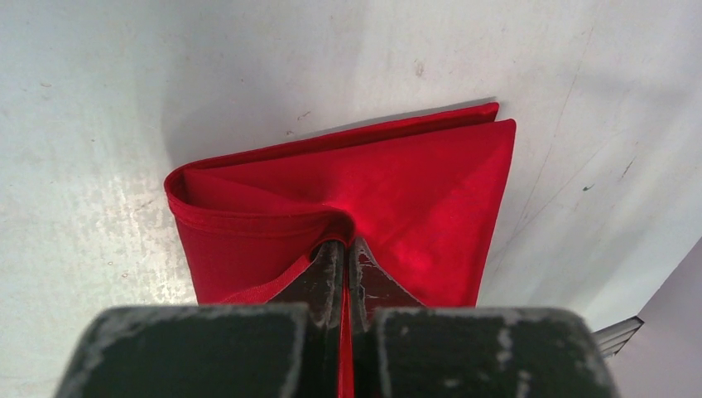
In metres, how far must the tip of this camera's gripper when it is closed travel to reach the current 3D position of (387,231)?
0.03

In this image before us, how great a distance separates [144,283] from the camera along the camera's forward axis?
0.15 meters

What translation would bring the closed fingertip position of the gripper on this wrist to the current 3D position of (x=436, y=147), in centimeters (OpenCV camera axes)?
(4.2, -4.4, 2.3)

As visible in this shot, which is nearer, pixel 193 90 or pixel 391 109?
pixel 193 90

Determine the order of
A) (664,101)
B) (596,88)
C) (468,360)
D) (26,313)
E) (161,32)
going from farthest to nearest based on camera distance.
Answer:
(664,101)
(596,88)
(26,313)
(161,32)
(468,360)

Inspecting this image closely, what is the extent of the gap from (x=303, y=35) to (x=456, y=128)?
0.293 feet

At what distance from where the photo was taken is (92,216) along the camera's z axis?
0.420 ft

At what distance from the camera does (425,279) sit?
21.0cm

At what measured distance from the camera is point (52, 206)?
0.396 ft

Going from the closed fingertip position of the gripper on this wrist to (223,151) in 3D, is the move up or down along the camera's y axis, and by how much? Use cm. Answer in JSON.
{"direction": "up", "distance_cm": 3.7}

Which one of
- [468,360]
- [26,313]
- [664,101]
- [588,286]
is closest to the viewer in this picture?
[468,360]

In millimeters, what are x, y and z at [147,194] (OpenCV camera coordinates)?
(-77, -2, 133)

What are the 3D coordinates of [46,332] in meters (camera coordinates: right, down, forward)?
(-0.125, 0.054, 0.144)

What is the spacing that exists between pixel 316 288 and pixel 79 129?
9.3 cm

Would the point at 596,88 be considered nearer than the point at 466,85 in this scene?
No

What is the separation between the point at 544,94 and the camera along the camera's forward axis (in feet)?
0.66

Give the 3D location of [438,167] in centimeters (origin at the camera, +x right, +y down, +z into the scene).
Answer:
(4.2, -1.7, 17.5)

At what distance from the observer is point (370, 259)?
0.11m

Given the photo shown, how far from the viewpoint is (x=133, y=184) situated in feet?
0.42

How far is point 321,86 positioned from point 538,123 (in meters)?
0.14

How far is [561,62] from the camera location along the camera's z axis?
0.632 feet

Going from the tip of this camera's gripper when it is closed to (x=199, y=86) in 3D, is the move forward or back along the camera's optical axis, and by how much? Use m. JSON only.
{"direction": "back", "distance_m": 0.028}

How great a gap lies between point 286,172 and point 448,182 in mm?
83

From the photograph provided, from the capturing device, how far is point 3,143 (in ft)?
0.35

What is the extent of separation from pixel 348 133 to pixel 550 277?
28.2 cm

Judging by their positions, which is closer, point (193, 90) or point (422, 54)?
point (193, 90)

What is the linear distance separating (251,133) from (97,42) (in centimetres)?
5.3
